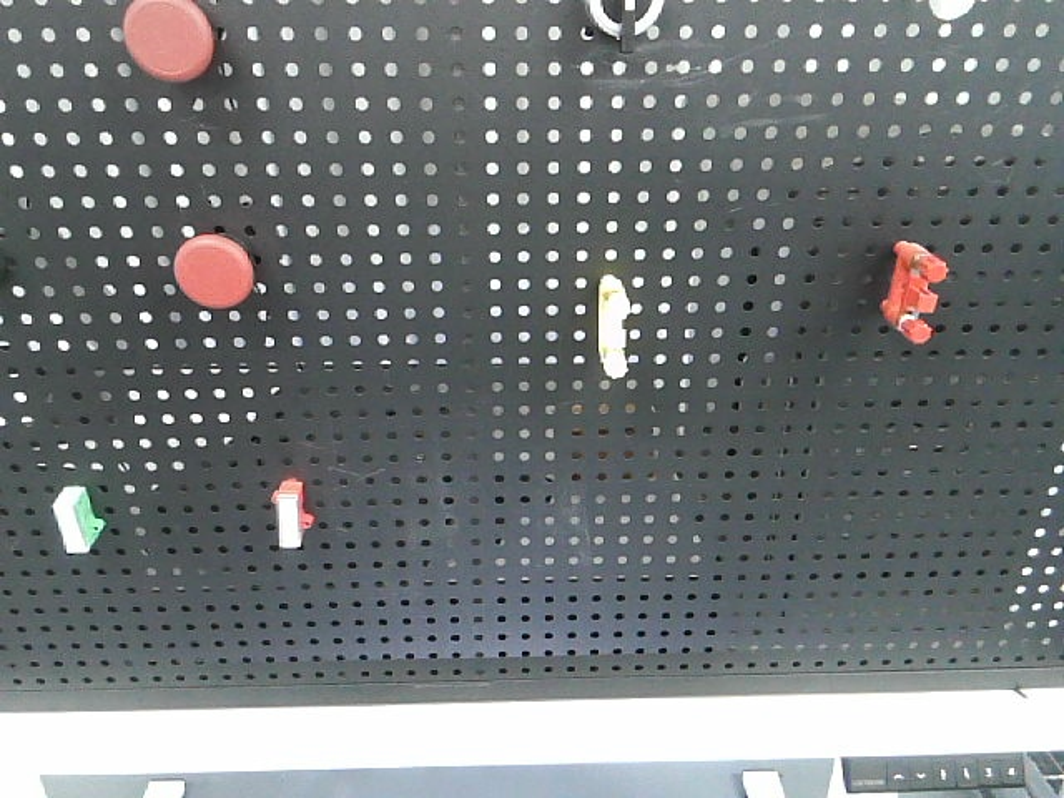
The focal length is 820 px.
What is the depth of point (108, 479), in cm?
49.4
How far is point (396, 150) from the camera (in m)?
0.414
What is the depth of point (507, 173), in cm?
42.1
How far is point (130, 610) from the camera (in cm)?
54.2
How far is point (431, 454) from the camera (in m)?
0.495
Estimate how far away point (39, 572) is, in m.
0.524
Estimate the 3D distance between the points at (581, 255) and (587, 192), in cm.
3.4
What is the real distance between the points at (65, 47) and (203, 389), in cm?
18.4
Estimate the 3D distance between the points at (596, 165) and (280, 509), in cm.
27.3
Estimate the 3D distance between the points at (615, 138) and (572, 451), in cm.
18.4
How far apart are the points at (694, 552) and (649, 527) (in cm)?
3.8
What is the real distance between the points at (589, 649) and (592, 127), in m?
0.347
